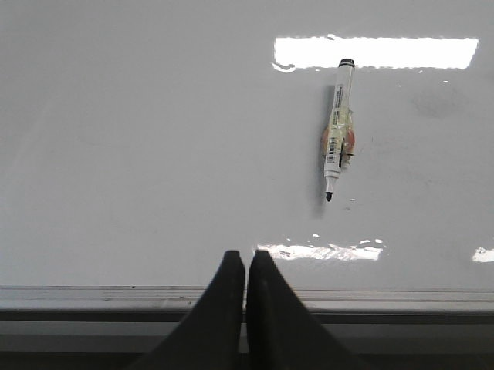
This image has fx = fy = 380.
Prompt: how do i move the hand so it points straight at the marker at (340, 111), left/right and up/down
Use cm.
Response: Slide 8.7cm right and 0.1cm up.

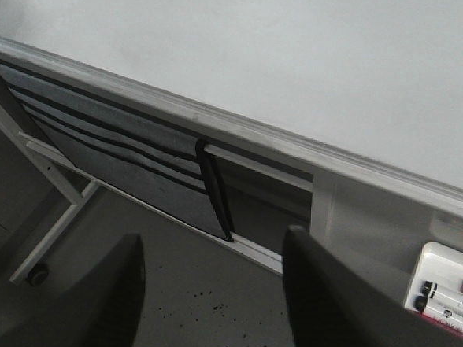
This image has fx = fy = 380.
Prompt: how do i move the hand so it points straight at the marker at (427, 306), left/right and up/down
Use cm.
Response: Slide 19.1cm right and 17.8cm down.

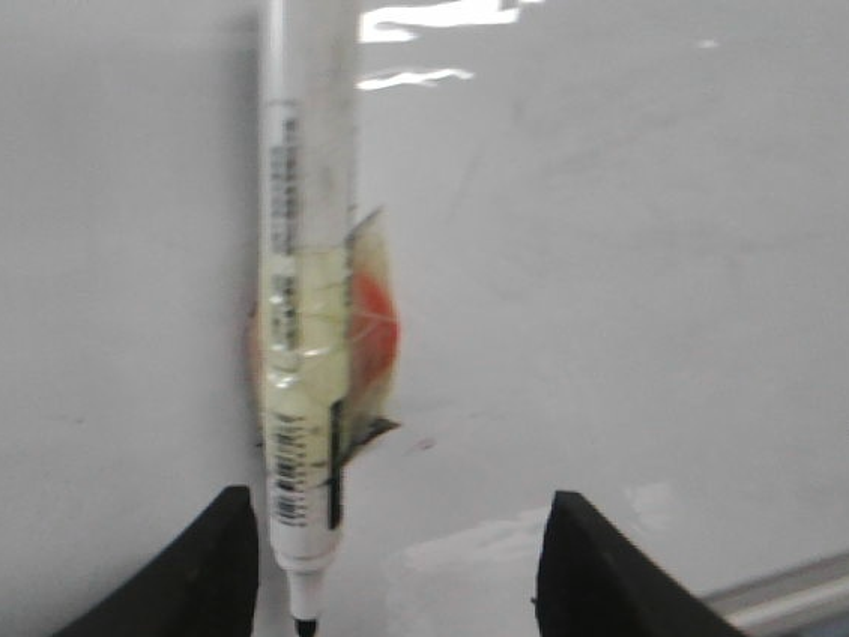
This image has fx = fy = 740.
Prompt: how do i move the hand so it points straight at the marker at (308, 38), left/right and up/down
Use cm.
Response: Slide 1.3cm left and 7.4cm up.

